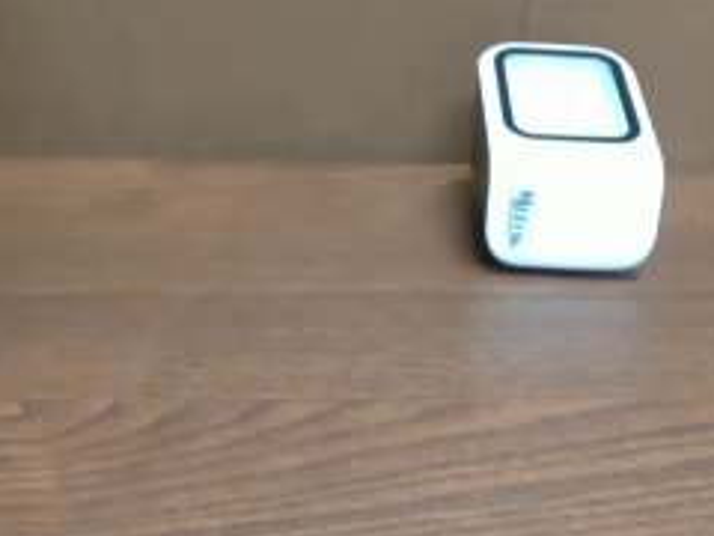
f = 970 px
Operator: What depth does the camera see the point at (257, 483) at? Answer in a sentence.
Robot: In this image, the depth of the point at (257, 483) is roughly 35.9 centimeters.
Operator: How far away does the point at (16, 433) sit from the point where this was shot? Answer in a sentence.
Robot: In this image, the depth of the point at (16, 433) is roughly 37.6 centimeters.
Operator: Which one is deeper in the image, the point at (197, 480) or the point at (593, 245)? Answer in a sentence.
Robot: Out of the point at (593, 245) and the point at (197, 480), the one further from the camera is the point at (593, 245).
